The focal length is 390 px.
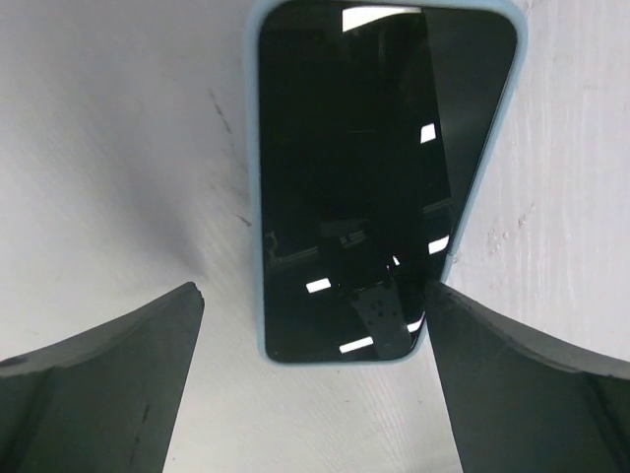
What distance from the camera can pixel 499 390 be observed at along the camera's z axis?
88 millimetres

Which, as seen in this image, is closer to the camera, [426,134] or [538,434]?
[538,434]

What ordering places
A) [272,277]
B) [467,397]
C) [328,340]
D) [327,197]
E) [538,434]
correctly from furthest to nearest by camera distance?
[328,340] → [272,277] → [327,197] → [467,397] → [538,434]

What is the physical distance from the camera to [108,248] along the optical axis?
0.15m

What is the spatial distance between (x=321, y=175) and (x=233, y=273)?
5.9cm

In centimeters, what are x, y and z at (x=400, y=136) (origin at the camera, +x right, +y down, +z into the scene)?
(2.5, -3.2, 11.6)

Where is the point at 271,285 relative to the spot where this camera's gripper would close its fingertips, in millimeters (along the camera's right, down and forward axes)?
(-16, -1, 1)

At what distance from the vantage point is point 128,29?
0.332ft

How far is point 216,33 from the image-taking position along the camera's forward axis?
0.10 metres

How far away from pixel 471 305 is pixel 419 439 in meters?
0.19

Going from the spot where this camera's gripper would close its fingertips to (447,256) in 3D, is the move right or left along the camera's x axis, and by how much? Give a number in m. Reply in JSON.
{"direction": "right", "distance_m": 0.052}

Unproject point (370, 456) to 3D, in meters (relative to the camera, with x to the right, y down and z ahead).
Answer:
(0.039, 0.153, 0.271)

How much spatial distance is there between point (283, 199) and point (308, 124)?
2.7 cm

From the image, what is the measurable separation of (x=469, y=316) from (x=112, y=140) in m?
0.12

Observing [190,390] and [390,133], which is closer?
[390,133]

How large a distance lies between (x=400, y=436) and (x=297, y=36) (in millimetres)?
246

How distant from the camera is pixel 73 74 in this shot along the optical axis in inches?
4.22

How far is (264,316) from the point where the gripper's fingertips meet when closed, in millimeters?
27

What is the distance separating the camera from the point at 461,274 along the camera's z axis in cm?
16.5

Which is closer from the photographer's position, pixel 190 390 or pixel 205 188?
pixel 205 188

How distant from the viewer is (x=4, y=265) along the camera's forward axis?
0.484ft

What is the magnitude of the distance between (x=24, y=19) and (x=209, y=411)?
0.650 ft

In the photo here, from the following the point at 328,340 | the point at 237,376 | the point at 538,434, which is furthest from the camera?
the point at 237,376

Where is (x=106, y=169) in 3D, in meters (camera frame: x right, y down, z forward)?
(-0.069, -0.024, 0.126)

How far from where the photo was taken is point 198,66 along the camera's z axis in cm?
10.8

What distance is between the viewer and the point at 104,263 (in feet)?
0.49

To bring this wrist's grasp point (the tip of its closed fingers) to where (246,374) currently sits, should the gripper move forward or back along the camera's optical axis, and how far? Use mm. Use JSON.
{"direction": "forward", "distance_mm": 51}
